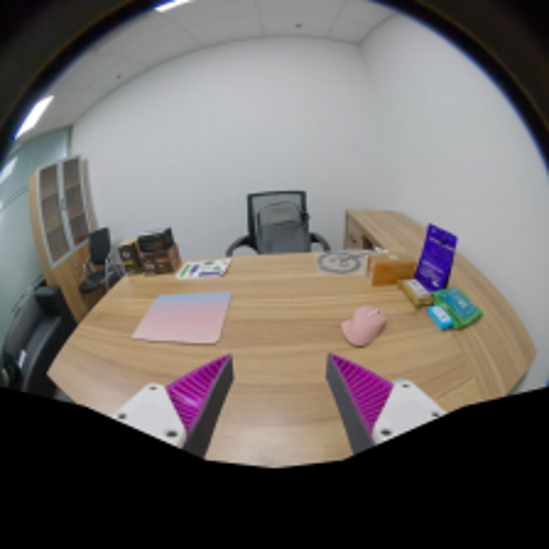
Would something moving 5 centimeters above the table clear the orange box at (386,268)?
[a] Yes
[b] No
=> [b] No
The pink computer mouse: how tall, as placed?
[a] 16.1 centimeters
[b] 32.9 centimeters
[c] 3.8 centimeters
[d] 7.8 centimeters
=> [c] 3.8 centimeters
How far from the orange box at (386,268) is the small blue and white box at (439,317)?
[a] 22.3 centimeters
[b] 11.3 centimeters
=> [a] 22.3 centimeters
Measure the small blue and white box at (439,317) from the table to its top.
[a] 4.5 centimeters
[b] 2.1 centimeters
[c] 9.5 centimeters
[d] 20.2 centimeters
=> [b] 2.1 centimeters
